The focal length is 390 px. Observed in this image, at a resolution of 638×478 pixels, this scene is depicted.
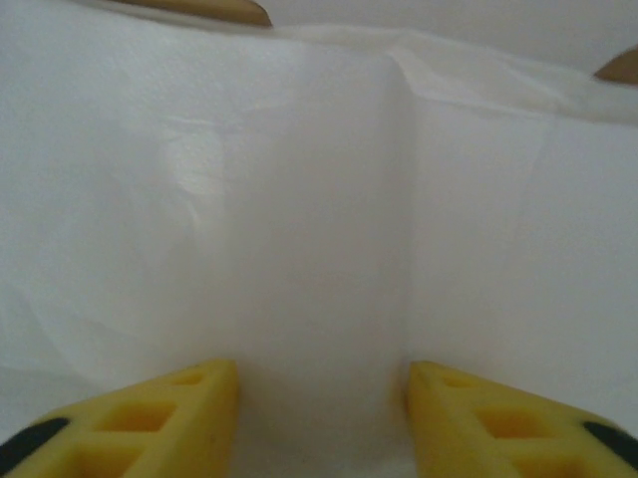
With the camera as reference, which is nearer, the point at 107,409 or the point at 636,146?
the point at 107,409

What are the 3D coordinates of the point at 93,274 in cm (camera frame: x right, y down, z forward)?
(-5.0, 0.8, 8.7)

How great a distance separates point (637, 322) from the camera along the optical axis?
9.1 cm

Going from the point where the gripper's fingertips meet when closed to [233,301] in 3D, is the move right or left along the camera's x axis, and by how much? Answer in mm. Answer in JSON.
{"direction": "left", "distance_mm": 20}

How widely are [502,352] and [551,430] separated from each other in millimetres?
27

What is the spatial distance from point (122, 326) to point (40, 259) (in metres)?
0.023

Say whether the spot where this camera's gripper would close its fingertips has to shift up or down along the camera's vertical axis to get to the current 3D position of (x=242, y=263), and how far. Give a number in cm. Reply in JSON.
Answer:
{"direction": "up", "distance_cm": 2.8}

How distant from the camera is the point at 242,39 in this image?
0.083 metres

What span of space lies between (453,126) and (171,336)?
0.259ft

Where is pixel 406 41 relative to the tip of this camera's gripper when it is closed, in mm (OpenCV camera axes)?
(20, -82, 0)

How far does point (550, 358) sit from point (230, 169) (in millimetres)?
84

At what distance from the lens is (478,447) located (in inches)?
2.25

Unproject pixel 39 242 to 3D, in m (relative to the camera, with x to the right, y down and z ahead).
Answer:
(-0.062, 0.001, 0.086)

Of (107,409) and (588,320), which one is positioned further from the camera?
(588,320)

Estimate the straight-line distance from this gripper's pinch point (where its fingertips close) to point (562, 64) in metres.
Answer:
0.134

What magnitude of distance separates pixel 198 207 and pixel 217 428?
0.046 metres

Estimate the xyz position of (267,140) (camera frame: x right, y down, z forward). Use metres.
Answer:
(-0.010, -0.021, 0.083)

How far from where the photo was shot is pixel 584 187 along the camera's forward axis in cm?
9.0

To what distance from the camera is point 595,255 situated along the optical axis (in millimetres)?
91

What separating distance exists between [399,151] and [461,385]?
5.0cm

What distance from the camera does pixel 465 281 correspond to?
8.8 centimetres

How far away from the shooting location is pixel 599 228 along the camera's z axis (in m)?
0.091

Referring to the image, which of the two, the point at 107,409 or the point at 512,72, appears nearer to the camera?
the point at 107,409

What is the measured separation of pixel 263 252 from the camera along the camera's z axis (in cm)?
8.5

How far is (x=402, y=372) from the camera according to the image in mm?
89
